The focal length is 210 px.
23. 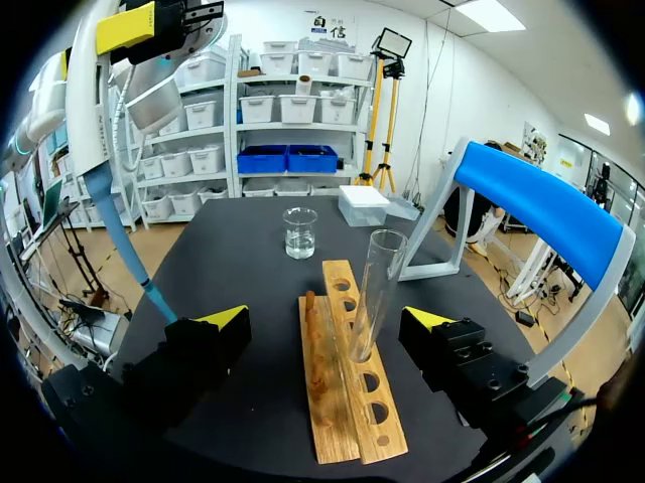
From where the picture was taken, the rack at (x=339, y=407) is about 0.17 meters away.
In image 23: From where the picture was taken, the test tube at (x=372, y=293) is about 0.12 meters away.
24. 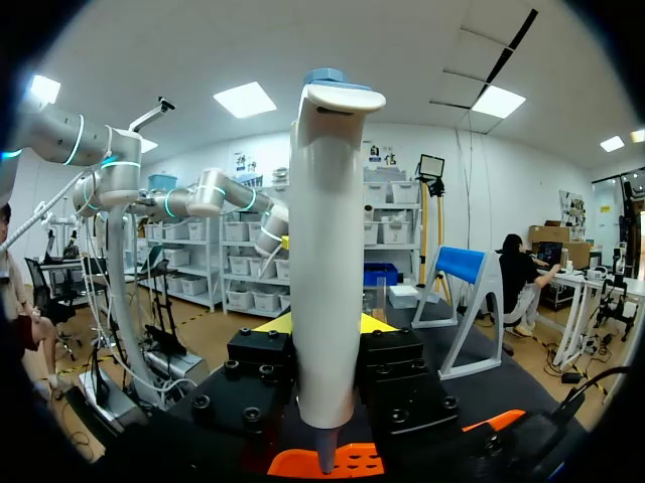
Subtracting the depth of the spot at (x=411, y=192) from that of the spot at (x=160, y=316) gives -0.67 meters.
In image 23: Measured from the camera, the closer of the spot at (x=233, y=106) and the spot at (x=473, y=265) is the spot at (x=233, y=106).
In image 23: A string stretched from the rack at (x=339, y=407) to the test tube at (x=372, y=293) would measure 0.16 meters.
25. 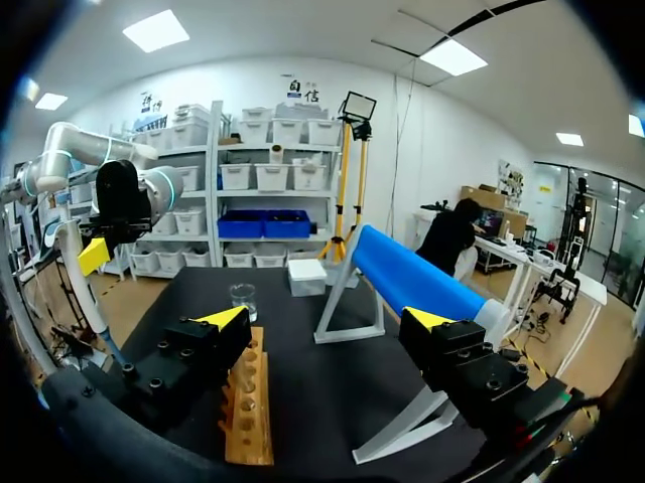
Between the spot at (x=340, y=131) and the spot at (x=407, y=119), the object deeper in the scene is the spot at (x=407, y=119).
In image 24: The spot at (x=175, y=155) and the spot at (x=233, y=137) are 1.54 meters apart.
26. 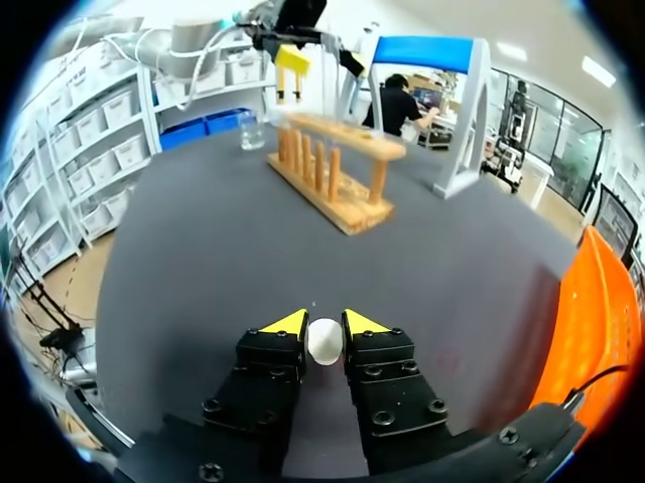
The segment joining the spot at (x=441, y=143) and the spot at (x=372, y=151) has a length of 3.71 meters.
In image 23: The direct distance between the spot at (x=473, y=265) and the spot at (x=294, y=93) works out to 2.37 meters.
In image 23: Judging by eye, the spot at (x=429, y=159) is 2.39 meters from the camera.
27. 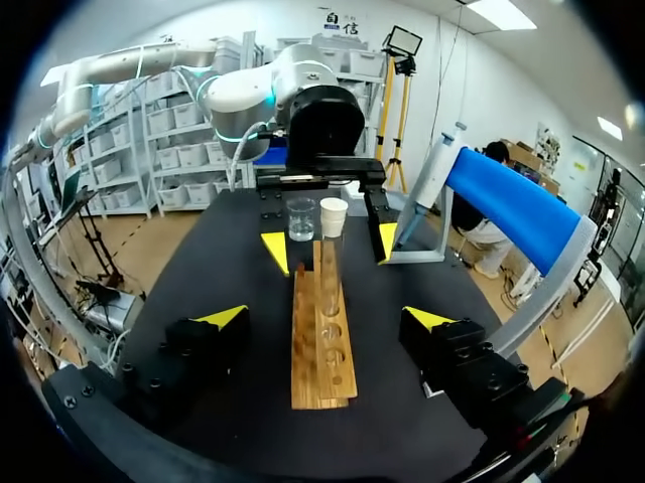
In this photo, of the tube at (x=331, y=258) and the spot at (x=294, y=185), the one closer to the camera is the tube at (x=331, y=258).
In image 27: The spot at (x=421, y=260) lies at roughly 0.44 meters from the camera.
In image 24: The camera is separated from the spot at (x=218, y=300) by 2.63 meters.
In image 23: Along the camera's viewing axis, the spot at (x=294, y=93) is 1.70 meters out.
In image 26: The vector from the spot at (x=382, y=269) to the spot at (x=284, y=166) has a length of 0.23 meters.
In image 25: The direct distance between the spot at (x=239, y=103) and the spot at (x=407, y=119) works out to 2.10 meters.
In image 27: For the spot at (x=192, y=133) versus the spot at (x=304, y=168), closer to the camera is the spot at (x=304, y=168).
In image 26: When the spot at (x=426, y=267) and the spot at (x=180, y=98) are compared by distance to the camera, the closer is the spot at (x=426, y=267).
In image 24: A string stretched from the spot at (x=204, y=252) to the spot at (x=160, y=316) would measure 1.80 meters.
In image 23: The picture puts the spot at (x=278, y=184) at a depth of 2.03 meters.
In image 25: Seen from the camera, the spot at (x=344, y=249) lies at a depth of 1.91 meters.
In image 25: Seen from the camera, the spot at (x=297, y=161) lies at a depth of 1.75 meters.
